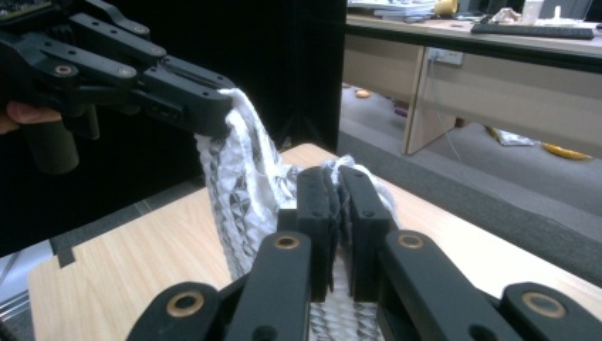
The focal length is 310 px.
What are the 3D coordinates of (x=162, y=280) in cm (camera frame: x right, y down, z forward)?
(-20.2, 16.2, 45.2)

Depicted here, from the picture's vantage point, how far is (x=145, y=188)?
1260 mm

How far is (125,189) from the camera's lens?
3.969 feet

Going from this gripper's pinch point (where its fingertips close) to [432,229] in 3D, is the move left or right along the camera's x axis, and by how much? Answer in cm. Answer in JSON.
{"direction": "right", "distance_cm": 21.5}

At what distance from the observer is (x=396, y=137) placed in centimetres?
201.0

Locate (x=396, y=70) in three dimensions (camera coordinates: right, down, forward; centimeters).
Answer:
(52.8, -54.7, 168.6)

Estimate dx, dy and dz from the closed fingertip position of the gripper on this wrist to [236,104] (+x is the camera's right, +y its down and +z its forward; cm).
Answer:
(-4.1, -3.9, 4.1)

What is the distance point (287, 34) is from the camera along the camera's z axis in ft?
4.67

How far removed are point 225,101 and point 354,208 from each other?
3.55 inches

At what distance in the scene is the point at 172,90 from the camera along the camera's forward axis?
0.14 meters

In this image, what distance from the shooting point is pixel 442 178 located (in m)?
1.65

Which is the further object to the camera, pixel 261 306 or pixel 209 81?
pixel 209 81

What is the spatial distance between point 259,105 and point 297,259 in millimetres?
1484

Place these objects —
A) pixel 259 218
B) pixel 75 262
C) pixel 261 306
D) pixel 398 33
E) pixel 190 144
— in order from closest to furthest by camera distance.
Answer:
pixel 261 306 < pixel 259 218 < pixel 75 262 < pixel 398 33 < pixel 190 144

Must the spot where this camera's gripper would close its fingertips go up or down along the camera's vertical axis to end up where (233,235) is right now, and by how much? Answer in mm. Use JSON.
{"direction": "down", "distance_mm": 23}

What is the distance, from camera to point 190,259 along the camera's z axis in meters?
0.48

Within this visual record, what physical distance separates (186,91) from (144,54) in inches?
1.54

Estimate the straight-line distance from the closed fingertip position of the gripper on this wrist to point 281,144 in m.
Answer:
1.60

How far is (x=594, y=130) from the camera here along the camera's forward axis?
3.916ft

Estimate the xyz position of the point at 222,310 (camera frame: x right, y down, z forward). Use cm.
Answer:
(-1.5, 2.7, 5.8)

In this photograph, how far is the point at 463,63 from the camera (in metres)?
1.42

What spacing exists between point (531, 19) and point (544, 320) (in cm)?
186.9

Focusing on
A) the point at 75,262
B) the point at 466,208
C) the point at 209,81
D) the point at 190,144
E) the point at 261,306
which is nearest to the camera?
the point at 261,306

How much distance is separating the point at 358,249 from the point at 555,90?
155.8 cm

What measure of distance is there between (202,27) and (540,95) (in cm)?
139.0

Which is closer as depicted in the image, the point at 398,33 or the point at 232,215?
the point at 232,215
